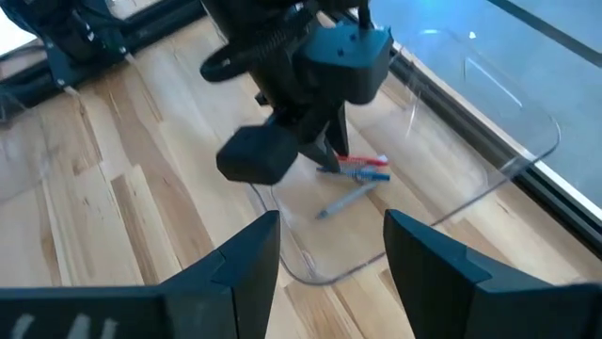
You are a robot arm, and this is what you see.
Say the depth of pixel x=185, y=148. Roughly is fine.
0.42 meters
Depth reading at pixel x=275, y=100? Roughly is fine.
0.24 meters
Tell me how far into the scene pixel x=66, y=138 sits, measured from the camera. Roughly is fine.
0.46 meters
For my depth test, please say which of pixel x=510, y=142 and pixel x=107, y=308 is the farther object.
pixel x=510, y=142
